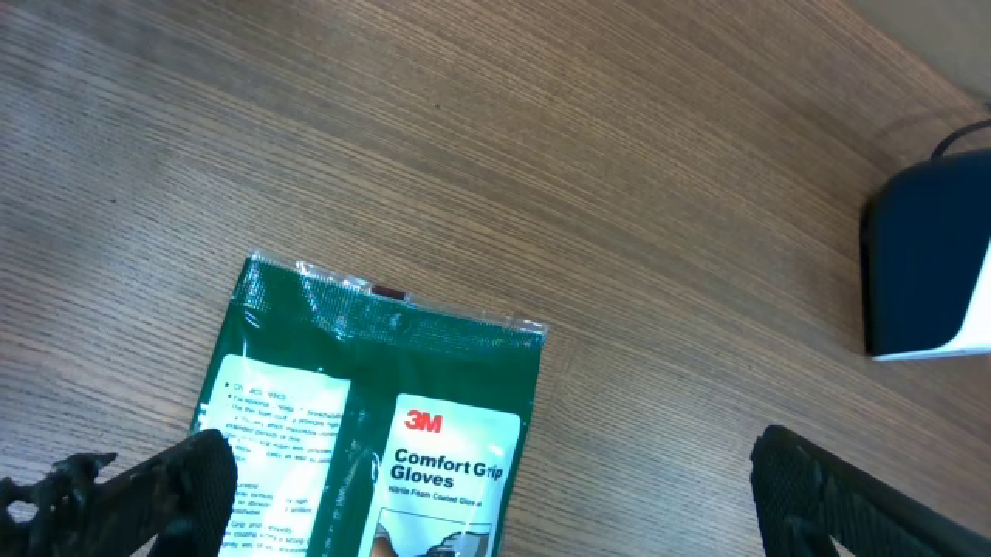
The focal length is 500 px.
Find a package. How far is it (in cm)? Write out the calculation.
Location: (366, 396)
Opposite edges: (200, 394), (516, 471)
Apparent size = √((516 − 200)² + (471 − 394)²) = 325 px
Actual size ≈ 13.7 cm
Depth = focal length × actual size / apparent size = 500 × 13.7 / 325 = 21.1 cm
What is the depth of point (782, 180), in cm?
31.0
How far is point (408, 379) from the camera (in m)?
0.22
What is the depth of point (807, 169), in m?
0.32
